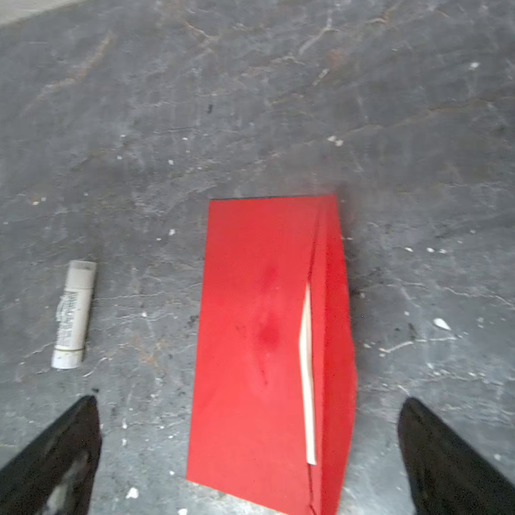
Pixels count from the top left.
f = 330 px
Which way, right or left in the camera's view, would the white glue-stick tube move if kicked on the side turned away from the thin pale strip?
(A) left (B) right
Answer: B
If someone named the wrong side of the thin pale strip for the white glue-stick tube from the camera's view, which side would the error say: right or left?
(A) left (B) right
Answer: B
